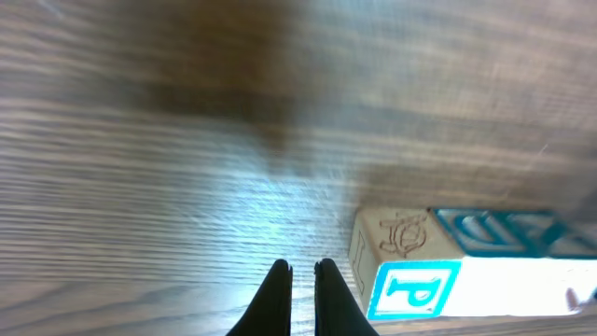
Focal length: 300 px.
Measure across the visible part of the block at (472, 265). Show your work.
True size ~ 4.2 cm
Edges: (472, 209), (472, 315)
Size in pixels = 315 - 209 = 106 px
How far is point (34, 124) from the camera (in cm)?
9.8
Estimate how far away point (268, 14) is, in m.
0.089
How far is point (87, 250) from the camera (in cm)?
12.5
